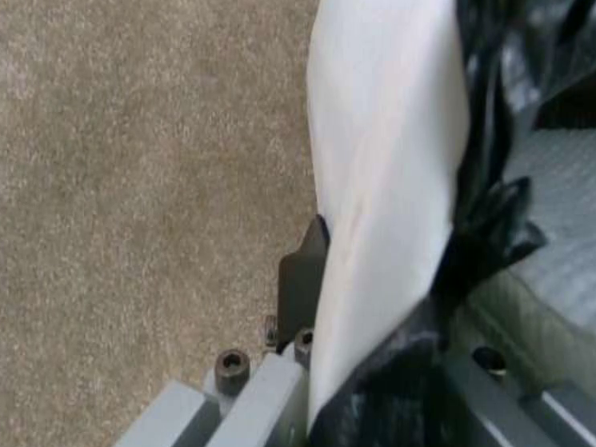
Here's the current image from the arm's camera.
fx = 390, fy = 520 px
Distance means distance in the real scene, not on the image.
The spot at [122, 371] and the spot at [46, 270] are 7.2 cm apart.
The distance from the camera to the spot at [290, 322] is 10.7 cm.
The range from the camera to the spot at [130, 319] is 27.1 cm.
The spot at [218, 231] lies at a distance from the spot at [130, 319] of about 7.7 cm.
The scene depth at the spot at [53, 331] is 25.7 cm.
